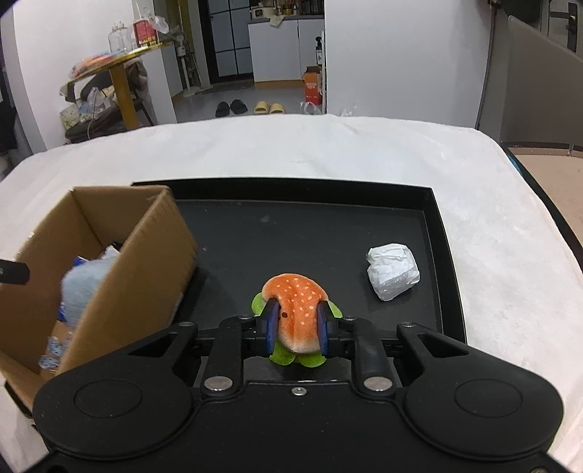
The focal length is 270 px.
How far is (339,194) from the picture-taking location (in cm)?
32.0

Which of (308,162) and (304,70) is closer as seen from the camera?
(308,162)

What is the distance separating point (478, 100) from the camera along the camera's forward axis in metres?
1.195

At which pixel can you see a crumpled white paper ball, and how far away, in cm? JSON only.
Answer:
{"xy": [392, 271], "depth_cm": 22.5}

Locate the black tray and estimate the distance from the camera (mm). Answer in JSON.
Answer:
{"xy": [313, 233], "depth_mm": 297}

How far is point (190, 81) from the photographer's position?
2.722 m

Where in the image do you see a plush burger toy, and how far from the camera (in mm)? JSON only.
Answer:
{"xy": [296, 311], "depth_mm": 131}

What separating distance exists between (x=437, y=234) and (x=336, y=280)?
11.8 cm

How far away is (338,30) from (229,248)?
139.2cm

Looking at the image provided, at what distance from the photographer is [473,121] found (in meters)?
1.300

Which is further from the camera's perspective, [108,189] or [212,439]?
[108,189]

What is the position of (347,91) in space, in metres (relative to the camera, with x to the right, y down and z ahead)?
(0.276, -0.830, 1.344)

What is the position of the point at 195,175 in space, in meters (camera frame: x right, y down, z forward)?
(-0.174, -0.109, 0.430)

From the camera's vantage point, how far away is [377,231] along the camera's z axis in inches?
11.53

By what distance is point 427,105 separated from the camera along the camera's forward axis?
4.288 feet

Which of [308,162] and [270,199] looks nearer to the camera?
[270,199]

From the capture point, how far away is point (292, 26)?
6.490ft

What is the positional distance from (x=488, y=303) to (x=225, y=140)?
0.530m

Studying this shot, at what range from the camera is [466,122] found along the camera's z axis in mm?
1316

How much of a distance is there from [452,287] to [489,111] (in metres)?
1.548

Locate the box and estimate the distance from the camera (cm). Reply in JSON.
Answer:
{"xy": [98, 262], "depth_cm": 17.4}
